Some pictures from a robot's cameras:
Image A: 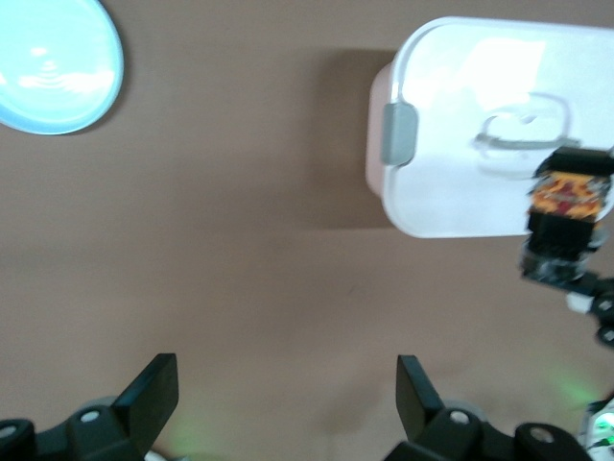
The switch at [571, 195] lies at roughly 30.8 centimeters from the camera.
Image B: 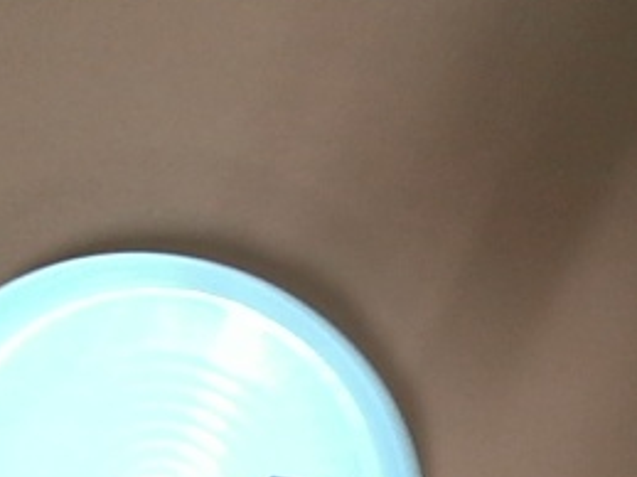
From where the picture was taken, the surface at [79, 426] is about 33.4 centimeters away.
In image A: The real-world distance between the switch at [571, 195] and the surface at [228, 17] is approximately 43.7 centimeters.
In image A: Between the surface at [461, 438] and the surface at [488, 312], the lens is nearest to the surface at [461, 438].
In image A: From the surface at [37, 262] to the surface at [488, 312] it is 73.9 centimeters.
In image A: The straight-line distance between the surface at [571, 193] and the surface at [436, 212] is 14.7 centimeters.
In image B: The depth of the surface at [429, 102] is 32.5 centimeters.
